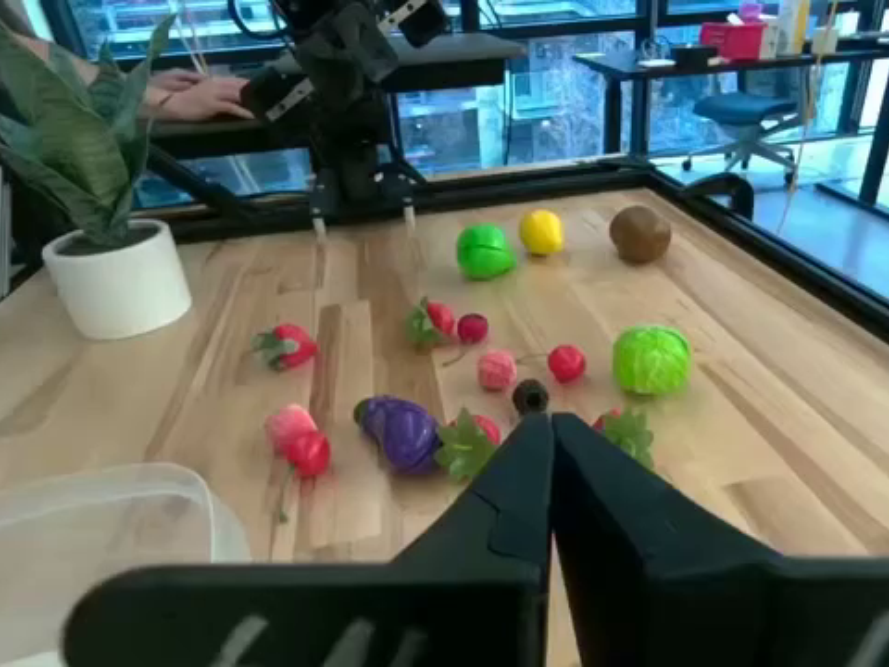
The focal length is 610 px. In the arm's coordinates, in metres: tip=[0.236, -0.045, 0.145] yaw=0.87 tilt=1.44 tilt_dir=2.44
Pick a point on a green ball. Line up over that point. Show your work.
Green ball: at (654, 358)
Spot straight below the gripper: below the image
Gap right in the image ~ 0.079 m
Gap up in the image ~ 0.235 m
Image right, in the arm's axes = (cos(yaw), sin(yaw)) = (cos(0.87), sin(0.87)) = (0.645, 0.764)
Image up, in the arm's axes = (-sin(yaw), cos(yaw)) = (-0.764, 0.645)
Move = gap right * image right + gap up * image up = 0.079 * (0.645, 0.764) + 0.235 * (-0.764, 0.645) = (-0.129, 0.212) m
New position = tip + move = (0.236, -0.045) + (-0.129, 0.212) = (0.107, 0.167) m
Distance to move = sqrt((-0.129)**2 + 0.212**2) = 0.248 m
Lined up to begin with (within 0.02 m)? 0.248 >= 0.02, so no
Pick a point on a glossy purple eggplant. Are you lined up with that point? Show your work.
Glossy purple eggplant: at (395, 419)
Spot straight below the gripper: below the image
Gap right in the image ~ -0.076 m
Gap up in the image ~ 0.195 m
Image right, in the arm's axes = (cos(yaw), sin(yaw)) = (cos(0.87), sin(0.87)) = (0.645, 0.764)
Image up, in the arm's axes = (-sin(yaw), cos(yaw)) = (-0.764, 0.645)
Move = gap right * image right + gap up * image up = -0.076 * (0.645, 0.764) + 0.195 * (-0.764, 0.645) = (-0.198, 0.068) m
New position = tip + move = (0.236, -0.045) + (-0.198, 0.068) = (0.038, 0.023) m
Distance to move = sqrt((-0.198)**2 + 0.068**2) = 0.209 m
Lined up (within 0.02 m)? 0.209 >= 0.02, so no
